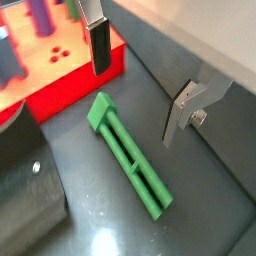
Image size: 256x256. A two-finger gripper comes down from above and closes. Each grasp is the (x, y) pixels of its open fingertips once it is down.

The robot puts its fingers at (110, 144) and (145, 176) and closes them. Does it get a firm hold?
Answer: No

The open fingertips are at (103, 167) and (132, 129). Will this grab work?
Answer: Yes

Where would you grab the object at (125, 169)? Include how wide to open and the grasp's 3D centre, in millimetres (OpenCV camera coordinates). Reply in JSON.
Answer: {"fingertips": [[111, 169], [137, 144]], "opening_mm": 48, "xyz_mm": [0, 31, 225]}

